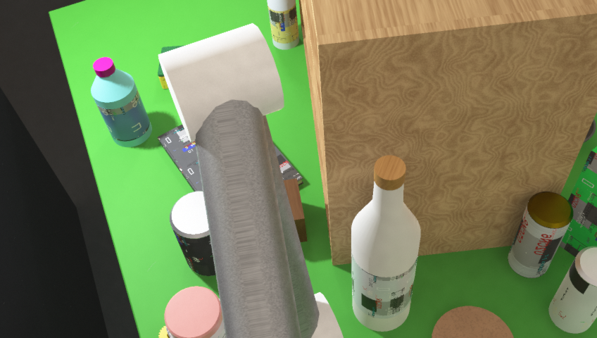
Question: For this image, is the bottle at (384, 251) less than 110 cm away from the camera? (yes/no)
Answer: yes

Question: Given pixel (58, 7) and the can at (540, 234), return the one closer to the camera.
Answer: can at (540, 234)

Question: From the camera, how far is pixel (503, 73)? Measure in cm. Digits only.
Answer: 61.4

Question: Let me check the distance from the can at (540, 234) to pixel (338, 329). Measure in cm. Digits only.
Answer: 27.6

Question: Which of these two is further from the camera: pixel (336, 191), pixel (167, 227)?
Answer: pixel (167, 227)

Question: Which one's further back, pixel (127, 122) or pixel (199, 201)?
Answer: pixel (127, 122)

